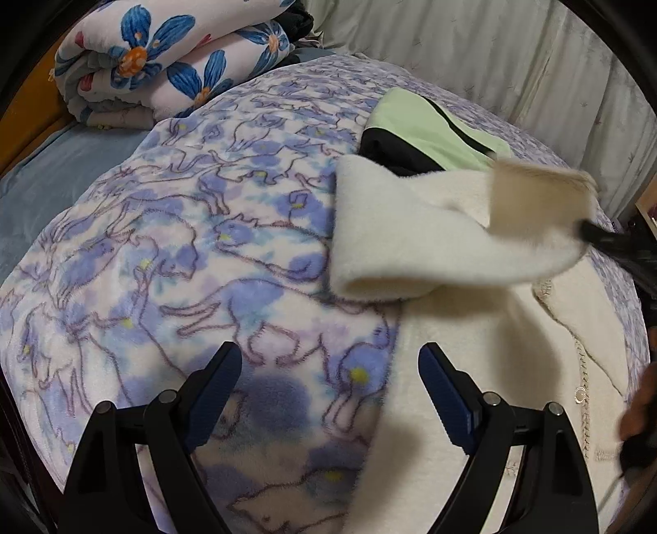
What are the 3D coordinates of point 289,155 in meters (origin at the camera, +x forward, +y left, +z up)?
(0.303, 0.049, 0.162)

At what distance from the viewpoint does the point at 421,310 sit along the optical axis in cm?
19.9

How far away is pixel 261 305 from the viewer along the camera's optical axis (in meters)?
0.18

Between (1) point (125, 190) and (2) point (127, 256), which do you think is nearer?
(2) point (127, 256)

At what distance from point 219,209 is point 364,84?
57.9 cm

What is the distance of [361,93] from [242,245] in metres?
0.53

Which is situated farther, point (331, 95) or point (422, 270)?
point (331, 95)

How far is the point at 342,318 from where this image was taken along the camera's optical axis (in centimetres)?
19.2

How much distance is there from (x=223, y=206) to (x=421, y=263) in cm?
19.6

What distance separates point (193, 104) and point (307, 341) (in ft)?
1.66

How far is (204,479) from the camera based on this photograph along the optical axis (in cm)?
10.3

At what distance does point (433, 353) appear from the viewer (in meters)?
0.10

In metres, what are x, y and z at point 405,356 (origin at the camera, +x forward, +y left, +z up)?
(0.175, -0.058, -0.058)

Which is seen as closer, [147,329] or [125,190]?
[147,329]

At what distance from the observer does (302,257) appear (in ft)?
0.71

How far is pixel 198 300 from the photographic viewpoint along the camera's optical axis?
0.570 feet

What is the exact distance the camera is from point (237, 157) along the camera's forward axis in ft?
0.94
